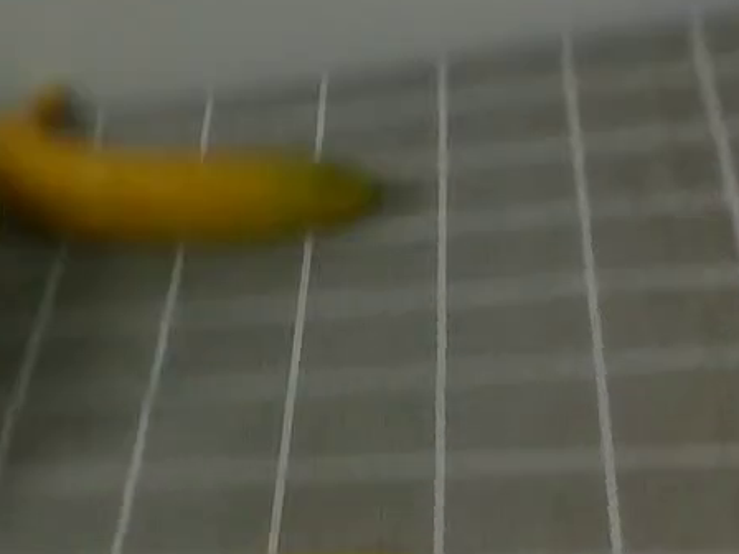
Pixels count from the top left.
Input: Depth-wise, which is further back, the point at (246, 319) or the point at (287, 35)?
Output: point at (287, 35)
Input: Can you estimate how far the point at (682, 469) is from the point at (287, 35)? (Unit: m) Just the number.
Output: 0.281
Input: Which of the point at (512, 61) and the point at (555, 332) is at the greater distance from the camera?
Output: point at (512, 61)
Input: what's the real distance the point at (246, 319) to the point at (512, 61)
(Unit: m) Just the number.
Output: 0.158
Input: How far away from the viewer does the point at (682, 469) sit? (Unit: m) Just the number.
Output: 0.423
